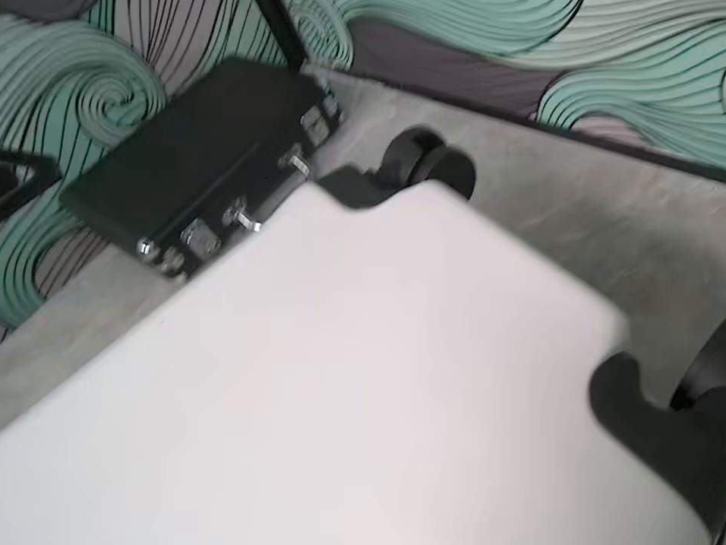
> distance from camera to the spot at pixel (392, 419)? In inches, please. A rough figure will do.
About 9 in.
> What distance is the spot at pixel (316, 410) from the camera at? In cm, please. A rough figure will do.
About 25 cm.
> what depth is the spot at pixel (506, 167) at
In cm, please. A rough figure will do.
About 61 cm.
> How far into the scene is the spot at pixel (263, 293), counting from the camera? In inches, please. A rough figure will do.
About 12 in.
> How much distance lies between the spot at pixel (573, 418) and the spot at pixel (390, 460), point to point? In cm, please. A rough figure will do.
About 8 cm.
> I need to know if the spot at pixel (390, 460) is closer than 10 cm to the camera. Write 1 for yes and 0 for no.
0
